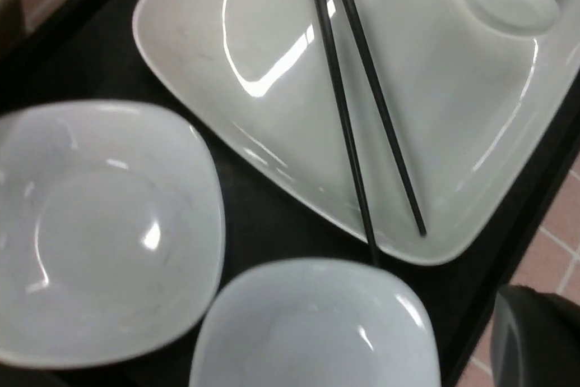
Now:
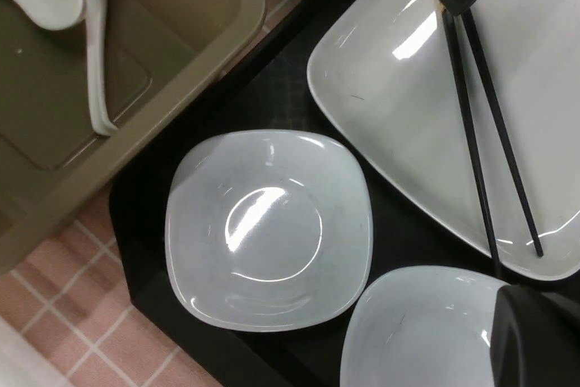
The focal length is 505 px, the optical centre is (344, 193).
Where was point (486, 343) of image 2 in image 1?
[367, 343]
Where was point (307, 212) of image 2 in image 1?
[145, 206]
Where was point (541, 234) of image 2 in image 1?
[424, 211]
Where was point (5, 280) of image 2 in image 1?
out of view
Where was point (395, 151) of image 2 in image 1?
[255, 124]
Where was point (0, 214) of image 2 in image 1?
out of view
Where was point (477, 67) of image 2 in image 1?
[349, 19]
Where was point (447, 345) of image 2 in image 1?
[324, 348]
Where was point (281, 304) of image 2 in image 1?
[112, 324]
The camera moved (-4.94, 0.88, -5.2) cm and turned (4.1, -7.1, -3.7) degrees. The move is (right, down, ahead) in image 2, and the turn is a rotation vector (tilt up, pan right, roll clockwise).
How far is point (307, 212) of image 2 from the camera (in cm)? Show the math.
Match in image 1: (145, 206)
Lens distortion: small
With the camera's turn undone = (145, 206) rotated by (-4.1, 7.1, 3.7) degrees = (212, 231)
Parallax in x = 212 - 307 = -95 px
Pixels from centre = 212 - 344 = -132 px
Depth = (focal length * move right - pixels from centre * move ahead) / parallax = (505 * (-4.94) - (-132) * (-5.2)) / (-95) = (-2494.7 - 686.4) / (-95) = -3181.1 / (-95) = 33.5 cm
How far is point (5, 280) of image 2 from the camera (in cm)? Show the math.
Match in image 1: out of view, so can't triangulate
Depth ≈ 31.4 cm
